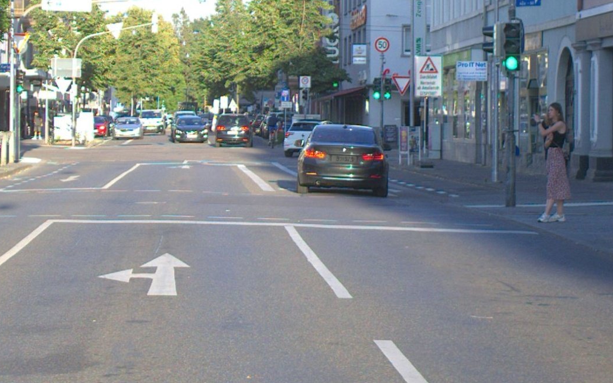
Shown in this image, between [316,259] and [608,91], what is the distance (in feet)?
92.8

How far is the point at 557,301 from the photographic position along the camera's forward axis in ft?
53.0

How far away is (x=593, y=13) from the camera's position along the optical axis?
4854 cm

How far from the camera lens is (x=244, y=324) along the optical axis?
14.0 metres

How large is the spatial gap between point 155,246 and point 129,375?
10.3 metres

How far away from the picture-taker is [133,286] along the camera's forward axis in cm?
1677

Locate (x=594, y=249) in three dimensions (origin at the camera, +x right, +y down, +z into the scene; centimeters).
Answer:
(314, 62, 2210)

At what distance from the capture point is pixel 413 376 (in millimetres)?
11601

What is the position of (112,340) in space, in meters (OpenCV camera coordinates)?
(-1.25, 0.95, 12.88)

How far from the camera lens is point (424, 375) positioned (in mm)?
11466

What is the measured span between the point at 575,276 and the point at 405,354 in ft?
21.8

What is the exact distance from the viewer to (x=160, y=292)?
53.0 ft

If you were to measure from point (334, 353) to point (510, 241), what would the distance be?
1081cm

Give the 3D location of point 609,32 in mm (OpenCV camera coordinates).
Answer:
(6905, -3596, 46013)

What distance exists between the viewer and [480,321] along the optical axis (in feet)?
47.4

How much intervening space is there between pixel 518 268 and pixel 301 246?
294 cm

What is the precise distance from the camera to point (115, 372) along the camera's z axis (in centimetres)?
1134

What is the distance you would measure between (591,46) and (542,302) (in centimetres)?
3362
